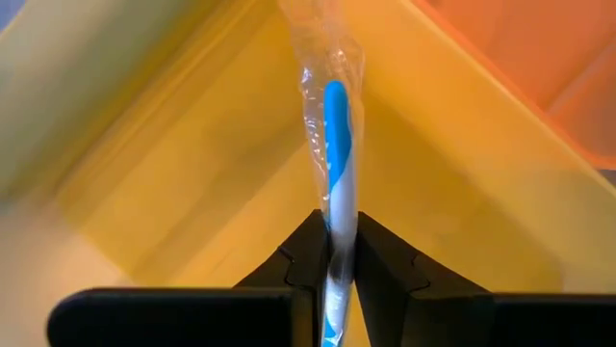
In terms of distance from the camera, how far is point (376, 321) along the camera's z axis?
0.254 ft

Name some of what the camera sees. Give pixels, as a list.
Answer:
- clear-wrapped toothbrush (335,125)

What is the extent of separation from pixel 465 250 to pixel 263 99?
0.130 m

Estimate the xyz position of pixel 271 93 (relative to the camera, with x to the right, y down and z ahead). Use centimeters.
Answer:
(-2.0, -4.3, 16.1)

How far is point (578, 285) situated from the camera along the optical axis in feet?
0.526

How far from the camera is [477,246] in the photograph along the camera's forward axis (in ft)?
0.523

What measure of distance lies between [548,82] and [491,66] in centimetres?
3.1

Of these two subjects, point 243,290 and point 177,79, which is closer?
point 243,290

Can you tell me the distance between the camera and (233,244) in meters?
0.165

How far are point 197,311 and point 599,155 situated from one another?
20.3 centimetres

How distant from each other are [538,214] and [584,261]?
3.5 centimetres

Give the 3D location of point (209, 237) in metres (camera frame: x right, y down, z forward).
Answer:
(-0.053, 0.032, 0.165)

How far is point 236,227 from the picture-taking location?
165mm

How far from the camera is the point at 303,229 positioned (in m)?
0.089

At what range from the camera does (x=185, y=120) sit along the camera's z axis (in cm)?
16.4

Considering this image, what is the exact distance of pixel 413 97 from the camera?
15.4 cm

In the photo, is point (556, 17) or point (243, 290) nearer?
point (243, 290)

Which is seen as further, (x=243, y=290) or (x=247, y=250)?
(x=247, y=250)
